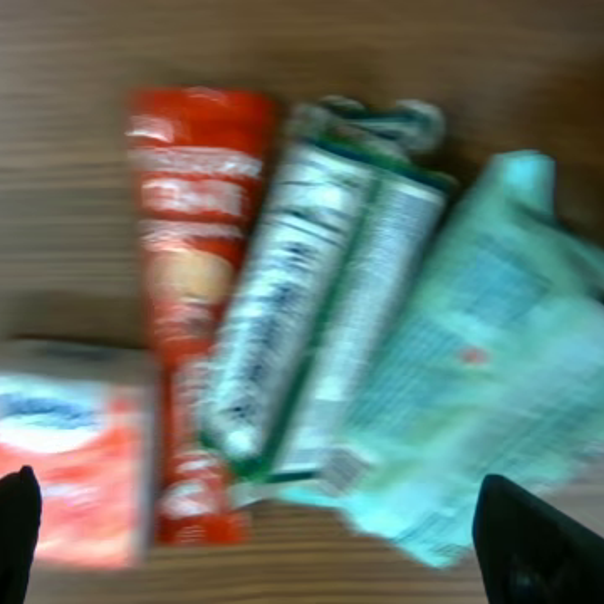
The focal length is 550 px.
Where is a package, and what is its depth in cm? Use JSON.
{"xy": [51, 401], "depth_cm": 16.1}
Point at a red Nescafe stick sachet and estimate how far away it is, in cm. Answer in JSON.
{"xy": [200, 135], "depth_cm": 15.0}
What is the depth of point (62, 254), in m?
0.170
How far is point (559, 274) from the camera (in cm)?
14.0
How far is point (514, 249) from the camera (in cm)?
14.1
